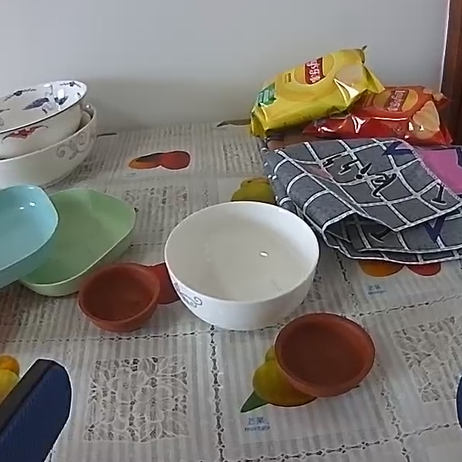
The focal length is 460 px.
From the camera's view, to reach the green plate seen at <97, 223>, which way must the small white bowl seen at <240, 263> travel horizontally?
left

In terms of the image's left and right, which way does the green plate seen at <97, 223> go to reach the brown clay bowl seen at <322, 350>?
right

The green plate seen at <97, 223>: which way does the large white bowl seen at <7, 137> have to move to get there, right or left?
right

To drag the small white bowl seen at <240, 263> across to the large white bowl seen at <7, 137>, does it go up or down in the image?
up

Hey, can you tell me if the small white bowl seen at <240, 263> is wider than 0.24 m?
No

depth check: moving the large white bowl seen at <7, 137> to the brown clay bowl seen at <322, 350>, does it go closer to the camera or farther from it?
closer

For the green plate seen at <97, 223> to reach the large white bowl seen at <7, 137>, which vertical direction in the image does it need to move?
up

